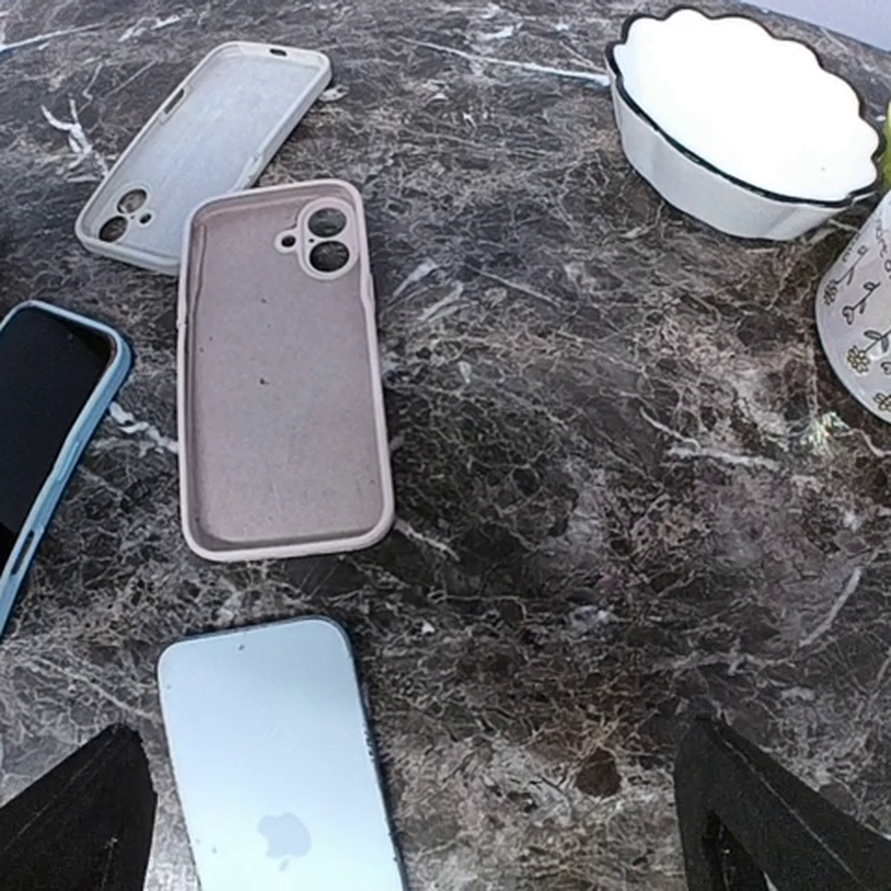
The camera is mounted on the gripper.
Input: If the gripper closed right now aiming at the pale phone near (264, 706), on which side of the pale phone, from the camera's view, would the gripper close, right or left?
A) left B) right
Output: B) right
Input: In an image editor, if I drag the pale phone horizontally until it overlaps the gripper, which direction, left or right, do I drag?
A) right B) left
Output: A) right
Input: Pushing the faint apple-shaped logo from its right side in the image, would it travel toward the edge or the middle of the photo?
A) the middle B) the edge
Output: B) the edge
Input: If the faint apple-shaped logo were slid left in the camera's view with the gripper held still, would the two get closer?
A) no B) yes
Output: A) no
